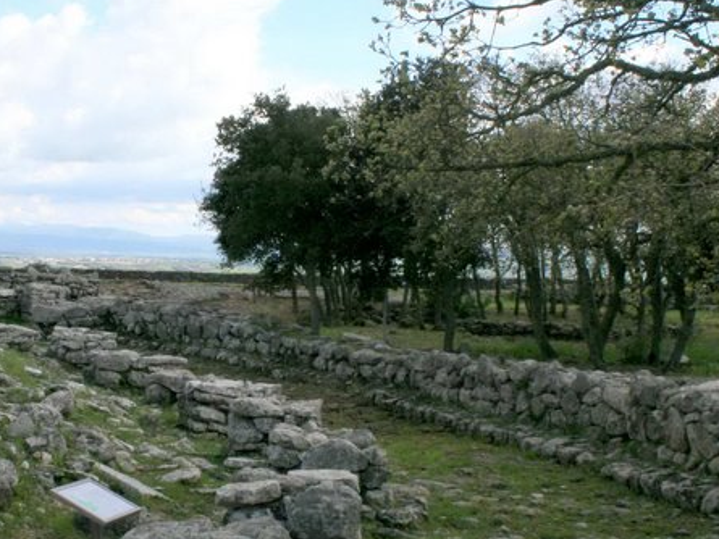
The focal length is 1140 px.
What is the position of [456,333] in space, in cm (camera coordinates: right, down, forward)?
(272, 184, 3316)

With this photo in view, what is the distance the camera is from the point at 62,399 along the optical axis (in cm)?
1652

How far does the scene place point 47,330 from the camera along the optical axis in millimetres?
31446

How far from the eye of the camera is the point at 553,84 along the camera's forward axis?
530 inches

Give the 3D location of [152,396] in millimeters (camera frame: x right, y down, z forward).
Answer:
(-3806, 2338, 20686)

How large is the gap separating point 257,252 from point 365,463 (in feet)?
70.9

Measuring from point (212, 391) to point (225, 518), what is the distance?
7069 millimetres

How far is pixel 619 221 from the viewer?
1457 cm

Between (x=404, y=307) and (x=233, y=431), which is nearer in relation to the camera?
(x=233, y=431)

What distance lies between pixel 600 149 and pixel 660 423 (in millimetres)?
5155

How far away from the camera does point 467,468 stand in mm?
17147

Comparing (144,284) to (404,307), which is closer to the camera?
(404,307)

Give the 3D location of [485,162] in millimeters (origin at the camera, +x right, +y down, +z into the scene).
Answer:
(1521, -1315, 14318)

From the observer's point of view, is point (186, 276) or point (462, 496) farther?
point (186, 276)

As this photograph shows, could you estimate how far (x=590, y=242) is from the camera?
20.1 meters

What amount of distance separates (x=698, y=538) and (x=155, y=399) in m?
10.6

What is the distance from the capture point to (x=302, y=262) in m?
31.9

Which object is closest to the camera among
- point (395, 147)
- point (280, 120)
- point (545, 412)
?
point (395, 147)

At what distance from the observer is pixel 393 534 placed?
41.9 ft

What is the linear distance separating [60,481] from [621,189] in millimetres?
7303

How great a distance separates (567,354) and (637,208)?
1530cm

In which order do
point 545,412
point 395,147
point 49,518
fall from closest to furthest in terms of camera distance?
1. point 49,518
2. point 395,147
3. point 545,412

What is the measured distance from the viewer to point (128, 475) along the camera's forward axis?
14.1 metres
